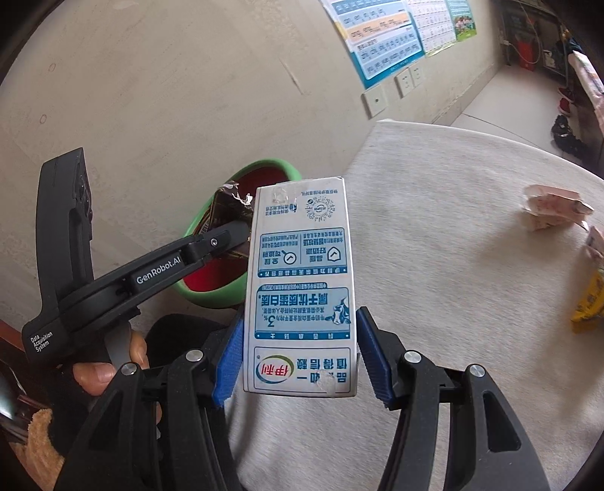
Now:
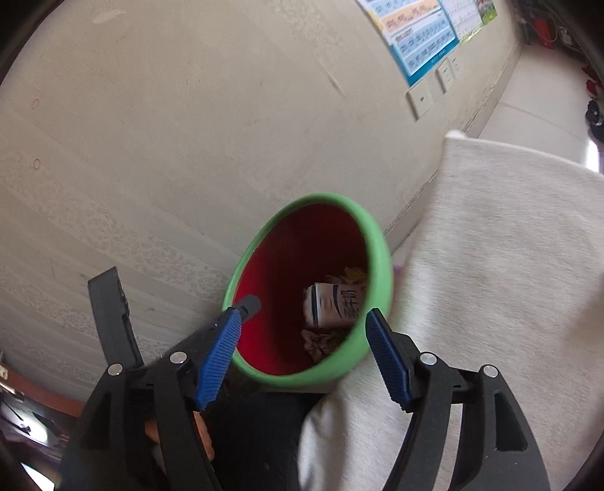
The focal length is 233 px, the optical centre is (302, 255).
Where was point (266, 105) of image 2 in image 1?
[234, 94]
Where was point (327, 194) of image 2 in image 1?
[268, 159]
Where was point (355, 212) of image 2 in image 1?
[284, 167]
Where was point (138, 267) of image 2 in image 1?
[110, 222]
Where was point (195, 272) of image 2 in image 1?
[158, 231]
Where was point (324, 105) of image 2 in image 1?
[283, 99]
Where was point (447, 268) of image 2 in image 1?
[354, 206]
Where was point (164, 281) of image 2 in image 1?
[130, 238]
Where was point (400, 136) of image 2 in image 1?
[351, 131]
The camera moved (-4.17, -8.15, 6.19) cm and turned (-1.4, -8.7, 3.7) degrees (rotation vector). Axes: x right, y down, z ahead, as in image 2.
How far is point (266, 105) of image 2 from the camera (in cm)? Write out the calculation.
Match in image 1: (234, 94)
Lens distortion: too large to triangulate
Depth ≈ 32.8 cm
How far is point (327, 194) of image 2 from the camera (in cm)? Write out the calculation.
Match in image 1: (268, 159)
Lens distortion: too large to triangulate
Depth ≈ 27.5 cm
